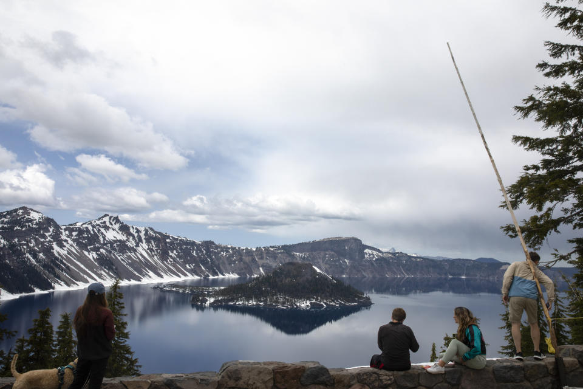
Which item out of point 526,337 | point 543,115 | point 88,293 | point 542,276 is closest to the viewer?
point 88,293

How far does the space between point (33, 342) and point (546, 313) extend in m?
30.2

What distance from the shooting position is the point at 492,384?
6.64 metres

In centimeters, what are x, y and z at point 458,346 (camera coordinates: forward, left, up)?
(662, -343, -312)

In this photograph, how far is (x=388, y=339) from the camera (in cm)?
662

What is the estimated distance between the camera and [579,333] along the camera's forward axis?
16.1 metres

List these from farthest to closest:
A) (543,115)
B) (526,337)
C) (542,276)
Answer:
(526,337) → (543,115) → (542,276)

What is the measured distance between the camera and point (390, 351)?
6.57 m

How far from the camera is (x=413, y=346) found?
670 cm

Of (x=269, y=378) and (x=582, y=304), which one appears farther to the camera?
(x=582, y=304)

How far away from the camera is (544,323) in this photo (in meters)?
19.7

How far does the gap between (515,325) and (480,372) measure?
1.74 m

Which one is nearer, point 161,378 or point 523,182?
point 161,378

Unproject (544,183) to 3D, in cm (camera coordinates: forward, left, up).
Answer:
(1087, -851, 36)

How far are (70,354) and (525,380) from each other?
31.9 meters

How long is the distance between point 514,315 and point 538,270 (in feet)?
3.89

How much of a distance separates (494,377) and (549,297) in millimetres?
2219

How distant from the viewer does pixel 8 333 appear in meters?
22.9

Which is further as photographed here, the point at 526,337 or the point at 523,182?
the point at 526,337

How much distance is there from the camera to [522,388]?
21.9ft

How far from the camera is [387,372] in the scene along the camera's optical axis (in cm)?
652

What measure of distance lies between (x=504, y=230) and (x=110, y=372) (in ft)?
94.4

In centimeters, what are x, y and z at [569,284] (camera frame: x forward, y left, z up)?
(1116, -961, -311)
